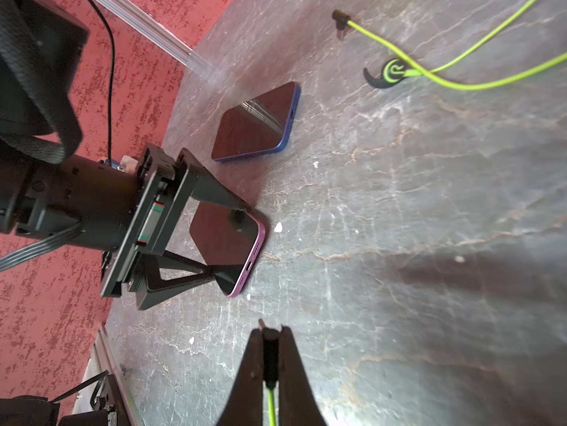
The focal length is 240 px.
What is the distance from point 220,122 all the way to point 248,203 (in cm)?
15.0

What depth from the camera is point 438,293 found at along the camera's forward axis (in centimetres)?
12.1

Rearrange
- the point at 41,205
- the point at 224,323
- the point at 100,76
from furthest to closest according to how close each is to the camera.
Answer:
the point at 100,76 > the point at 224,323 > the point at 41,205

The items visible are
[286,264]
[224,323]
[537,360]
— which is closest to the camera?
[537,360]

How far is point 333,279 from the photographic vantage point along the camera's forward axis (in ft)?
0.53

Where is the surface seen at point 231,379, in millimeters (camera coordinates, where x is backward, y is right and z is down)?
(-199, -44, 129)

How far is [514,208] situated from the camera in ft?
0.36

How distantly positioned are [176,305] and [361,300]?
0.25 meters

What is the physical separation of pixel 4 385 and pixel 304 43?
78.6cm

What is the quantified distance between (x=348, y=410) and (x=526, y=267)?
105 millimetres

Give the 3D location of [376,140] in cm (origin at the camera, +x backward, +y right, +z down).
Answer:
(-16.6, 6.3, -4.6)

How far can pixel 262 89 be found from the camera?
0.984 ft

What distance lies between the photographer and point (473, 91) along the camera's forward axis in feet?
0.44

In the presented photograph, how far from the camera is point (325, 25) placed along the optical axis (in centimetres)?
24.4

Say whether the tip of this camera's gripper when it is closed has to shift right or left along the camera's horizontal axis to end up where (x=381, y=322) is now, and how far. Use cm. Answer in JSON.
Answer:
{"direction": "right", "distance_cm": 5.9}

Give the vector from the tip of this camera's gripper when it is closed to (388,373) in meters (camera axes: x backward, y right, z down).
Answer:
(-0.030, 0.059, 0.026)

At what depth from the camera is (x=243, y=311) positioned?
0.21m

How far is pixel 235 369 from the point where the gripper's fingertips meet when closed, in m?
0.13

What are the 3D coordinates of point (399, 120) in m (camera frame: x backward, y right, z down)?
(-0.159, 0.074, -0.055)

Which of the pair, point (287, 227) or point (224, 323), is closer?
point (287, 227)

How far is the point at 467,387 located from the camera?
10.6 centimetres

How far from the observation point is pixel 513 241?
108 mm

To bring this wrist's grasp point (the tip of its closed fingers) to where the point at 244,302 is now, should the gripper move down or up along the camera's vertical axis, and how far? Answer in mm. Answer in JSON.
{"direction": "down", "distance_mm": 26}

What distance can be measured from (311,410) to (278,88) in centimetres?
26.0

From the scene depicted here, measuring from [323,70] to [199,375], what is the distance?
0.30 metres

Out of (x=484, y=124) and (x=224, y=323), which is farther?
(x=224, y=323)
